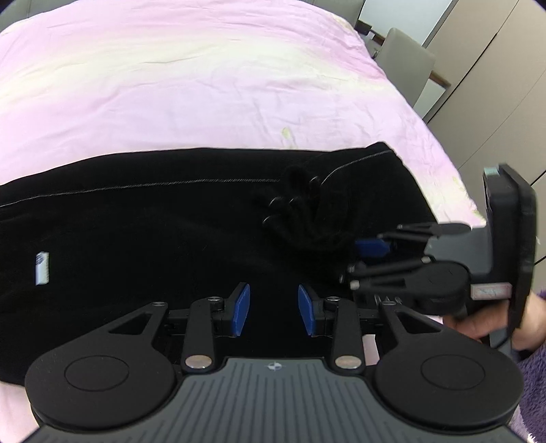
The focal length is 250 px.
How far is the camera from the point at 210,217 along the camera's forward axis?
24.4 centimetres

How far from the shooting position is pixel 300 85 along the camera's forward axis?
478 millimetres

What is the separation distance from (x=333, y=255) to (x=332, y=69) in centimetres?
61.2

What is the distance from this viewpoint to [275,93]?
429 millimetres

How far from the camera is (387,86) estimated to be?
28.42 inches

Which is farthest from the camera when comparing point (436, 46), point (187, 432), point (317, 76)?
point (436, 46)

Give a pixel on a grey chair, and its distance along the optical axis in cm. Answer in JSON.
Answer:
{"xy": [406, 61], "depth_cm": 96.2}

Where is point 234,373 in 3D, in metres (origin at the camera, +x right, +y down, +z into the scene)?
(-0.010, 0.038, 0.057)

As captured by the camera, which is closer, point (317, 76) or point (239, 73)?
point (239, 73)

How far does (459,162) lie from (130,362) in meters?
1.962

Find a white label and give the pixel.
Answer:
(42, 263)

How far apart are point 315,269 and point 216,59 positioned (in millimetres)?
458

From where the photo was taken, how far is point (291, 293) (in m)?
0.222

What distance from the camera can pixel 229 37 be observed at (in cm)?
48.8

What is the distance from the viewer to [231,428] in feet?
0.129

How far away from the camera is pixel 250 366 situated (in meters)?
0.060

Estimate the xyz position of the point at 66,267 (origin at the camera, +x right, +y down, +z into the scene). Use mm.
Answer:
(-186, 36, 168)

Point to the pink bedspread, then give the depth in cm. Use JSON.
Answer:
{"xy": [205, 85], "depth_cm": 37.8}

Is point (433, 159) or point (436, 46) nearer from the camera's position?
point (433, 159)

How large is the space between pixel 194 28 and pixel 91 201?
54.3 cm
